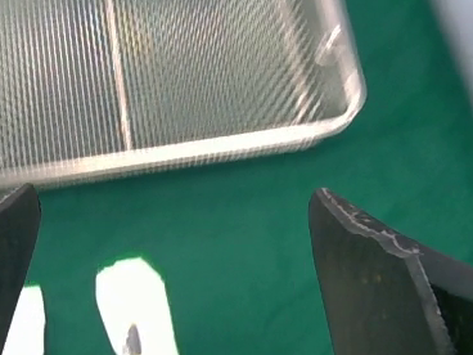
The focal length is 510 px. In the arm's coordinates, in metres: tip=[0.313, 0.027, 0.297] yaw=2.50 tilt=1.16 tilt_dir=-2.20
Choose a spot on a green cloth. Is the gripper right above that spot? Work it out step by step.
Green cloth: pixel (220, 229)
Where the gripper would land: (192, 255)
Offset right in the image ≈ 0.024 m
Offset up in the image ≈ 0.021 m
Image right, in the arm's axes = (cos(yaw), sin(yaw)) = (cos(2.50), sin(2.50)) = (-0.801, 0.598)
Image up, in the arm's axes = (-sin(yaw), cos(yaw)) = (-0.598, -0.801)
Move = offset right × image right + offset up × image up = 0.024 × (-0.801, 0.598) + 0.021 × (-0.598, -0.801) = (-0.032, -0.002) m
New position = tip + move = (0.313, 0.027) + (-0.032, -0.002) = (0.281, 0.025) m
Distance to move = √((-0.032)² + (-0.002)²) = 0.032 m
Lined up (within 0.02 m)? 0.032 ≥ 0.02, so no
